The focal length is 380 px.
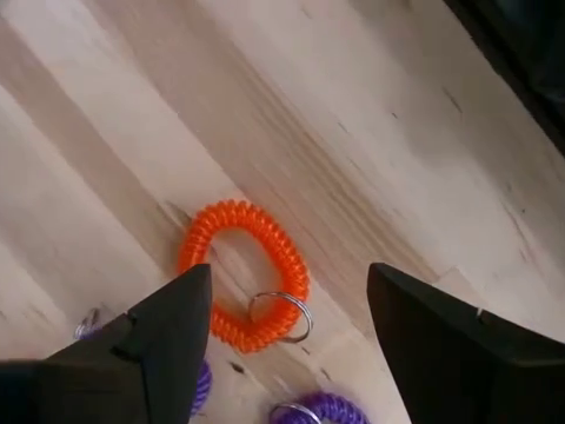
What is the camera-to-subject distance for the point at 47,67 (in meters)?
0.145

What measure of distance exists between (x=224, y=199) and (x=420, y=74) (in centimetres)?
9.1

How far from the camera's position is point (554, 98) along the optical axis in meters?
0.124

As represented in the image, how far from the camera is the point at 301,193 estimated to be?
154mm

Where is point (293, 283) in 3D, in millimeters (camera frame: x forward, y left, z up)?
(150, -4, -28)

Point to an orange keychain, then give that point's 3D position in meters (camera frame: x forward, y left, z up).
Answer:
(241,277), at (0.154, 0.017, -0.026)

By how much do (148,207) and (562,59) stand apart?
14.7cm

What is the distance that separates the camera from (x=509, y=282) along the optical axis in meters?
0.160

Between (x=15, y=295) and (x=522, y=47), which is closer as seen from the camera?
(x=522, y=47)

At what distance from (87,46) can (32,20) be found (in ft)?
0.074

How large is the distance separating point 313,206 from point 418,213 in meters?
0.042

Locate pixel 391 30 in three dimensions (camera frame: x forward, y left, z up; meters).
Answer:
(0.151, -0.042, 0.071)

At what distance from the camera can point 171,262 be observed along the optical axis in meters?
0.154

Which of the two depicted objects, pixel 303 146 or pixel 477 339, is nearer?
pixel 477 339

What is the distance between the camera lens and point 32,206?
0.497 feet

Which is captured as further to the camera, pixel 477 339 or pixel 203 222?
pixel 203 222

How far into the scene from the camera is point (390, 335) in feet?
0.309

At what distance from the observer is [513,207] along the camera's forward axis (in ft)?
0.517
